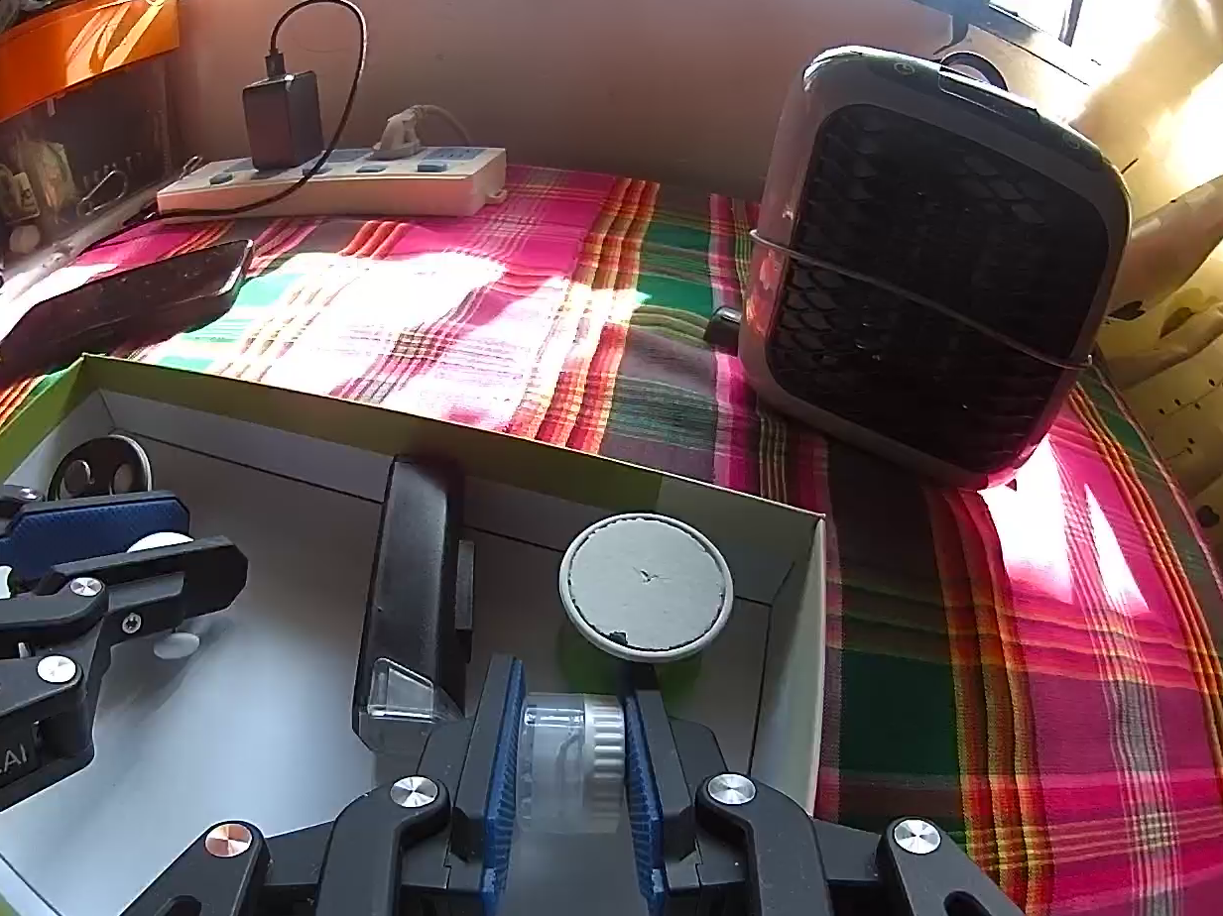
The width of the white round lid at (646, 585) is 3.4 cm.
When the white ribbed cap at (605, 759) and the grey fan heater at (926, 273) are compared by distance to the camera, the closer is the white ribbed cap.
